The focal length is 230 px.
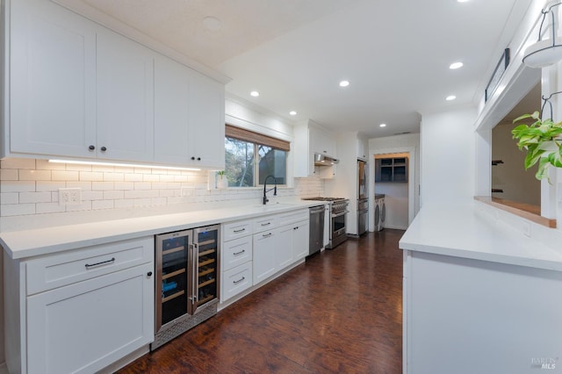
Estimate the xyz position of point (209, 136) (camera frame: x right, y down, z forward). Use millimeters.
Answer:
(-751, -530, 2434)

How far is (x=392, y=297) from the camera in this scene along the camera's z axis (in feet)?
8.15

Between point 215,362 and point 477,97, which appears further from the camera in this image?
point 477,97

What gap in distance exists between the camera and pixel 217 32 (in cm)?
176

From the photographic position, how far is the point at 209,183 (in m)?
2.81

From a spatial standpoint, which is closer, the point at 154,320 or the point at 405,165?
the point at 154,320

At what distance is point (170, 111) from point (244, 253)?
1542 millimetres

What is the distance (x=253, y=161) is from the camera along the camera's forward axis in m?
3.65

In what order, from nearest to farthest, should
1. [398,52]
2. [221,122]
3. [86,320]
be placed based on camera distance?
[86,320] → [398,52] → [221,122]

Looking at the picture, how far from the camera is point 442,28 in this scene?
70.4 inches

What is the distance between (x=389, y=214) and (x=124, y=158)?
21.2 feet

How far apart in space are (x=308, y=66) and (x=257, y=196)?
1975mm

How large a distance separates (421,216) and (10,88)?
3.13 m

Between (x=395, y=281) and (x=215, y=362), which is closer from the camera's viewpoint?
(x=215, y=362)

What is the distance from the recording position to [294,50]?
2.10 metres

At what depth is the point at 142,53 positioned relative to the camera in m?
1.88

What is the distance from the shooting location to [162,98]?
2016mm

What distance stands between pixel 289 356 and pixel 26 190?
6.98 feet

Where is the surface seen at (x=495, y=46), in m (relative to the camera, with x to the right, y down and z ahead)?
(1.86, -1.22, 2.01)

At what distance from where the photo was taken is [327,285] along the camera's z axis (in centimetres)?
278

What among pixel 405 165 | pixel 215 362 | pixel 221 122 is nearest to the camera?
pixel 215 362

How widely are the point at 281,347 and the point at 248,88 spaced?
8.92 ft

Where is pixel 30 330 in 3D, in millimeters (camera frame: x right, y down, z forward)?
(-1253, 717, 1158)
